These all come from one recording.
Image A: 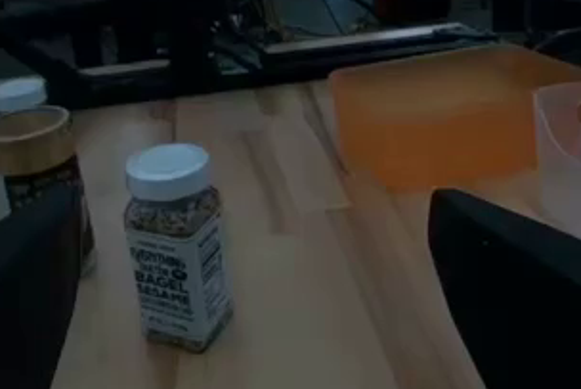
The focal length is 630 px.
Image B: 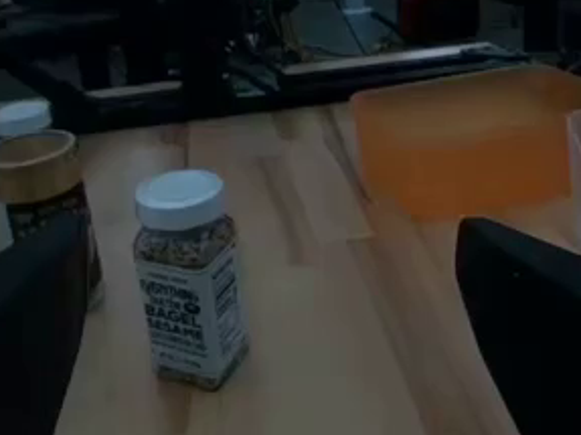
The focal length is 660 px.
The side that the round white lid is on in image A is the left.
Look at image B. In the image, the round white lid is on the left.
